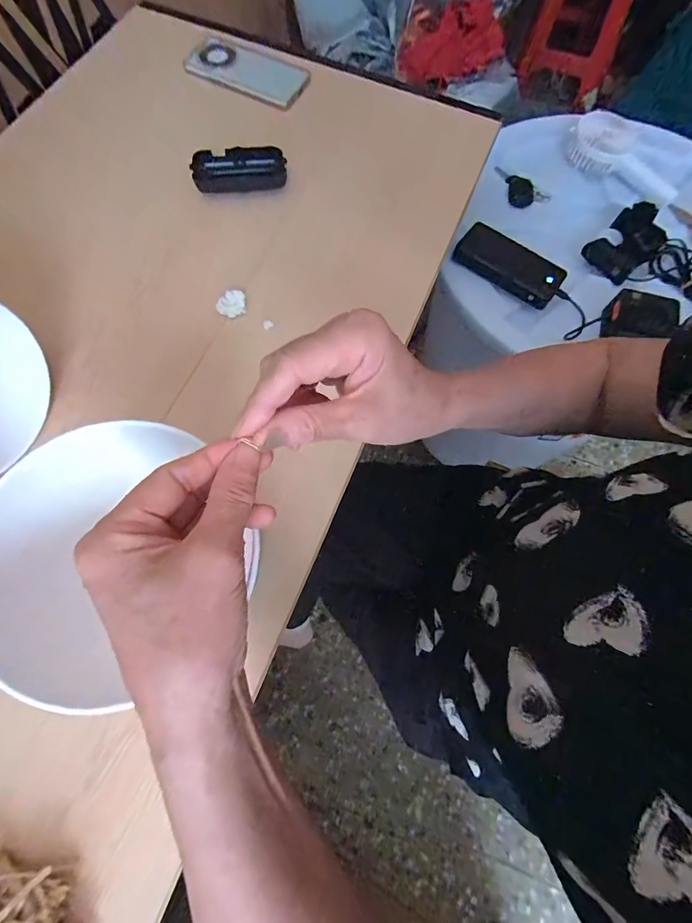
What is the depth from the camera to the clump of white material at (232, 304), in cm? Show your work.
Edge pixels: (215, 304), (246, 304)
Physical size parallel to the image plane ≈ 3.4 cm
Size in the image = 246 - 215 = 31 px
Focal length ≈ 390 px
Distance = focal length × physical size / size in the image = 390 × 3.4 / 31 = 42.8 cm
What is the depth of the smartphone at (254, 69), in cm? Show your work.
Edge pixels: (194, 50), (302, 92)
Physical size parallel to the image plane ≈ 16.2 cm
Size in the image = √((302 - 194)² + (92 - 50)²) = 116 px
Distance = focal length × physical size / size in the image = 390 × 16.2 / 116 = 54.5 cm
